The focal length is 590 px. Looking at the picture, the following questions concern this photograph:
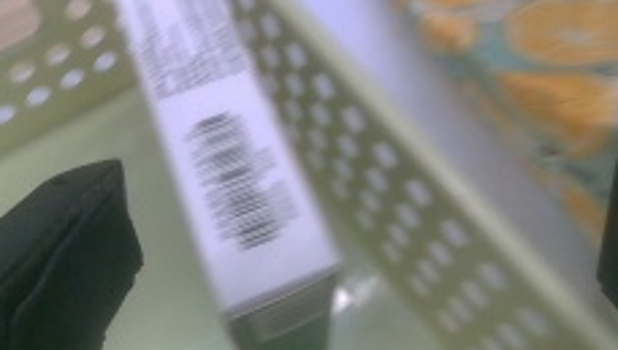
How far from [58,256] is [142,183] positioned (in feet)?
0.577

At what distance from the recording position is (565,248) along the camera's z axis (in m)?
0.229

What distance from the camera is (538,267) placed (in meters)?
0.144

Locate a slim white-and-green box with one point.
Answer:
[229,164]

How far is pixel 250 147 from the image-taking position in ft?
0.472

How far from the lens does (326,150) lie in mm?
210

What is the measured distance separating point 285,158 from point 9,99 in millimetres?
144

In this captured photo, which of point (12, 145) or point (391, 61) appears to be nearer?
point (12, 145)

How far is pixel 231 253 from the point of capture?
0.433 feet

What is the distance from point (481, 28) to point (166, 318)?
18.7cm

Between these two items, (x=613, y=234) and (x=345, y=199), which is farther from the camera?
(x=345, y=199)

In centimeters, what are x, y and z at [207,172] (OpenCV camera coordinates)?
(-2.4, -0.1, 14.1)

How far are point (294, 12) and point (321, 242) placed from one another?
3.18 inches

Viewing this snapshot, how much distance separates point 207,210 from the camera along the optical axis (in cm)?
13.7

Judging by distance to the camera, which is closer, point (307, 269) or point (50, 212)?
point (50, 212)

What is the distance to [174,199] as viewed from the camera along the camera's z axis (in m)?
0.240

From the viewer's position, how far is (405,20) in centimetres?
28.1

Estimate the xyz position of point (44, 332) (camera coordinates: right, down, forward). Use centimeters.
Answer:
(-3.1, 1.8, 7.0)
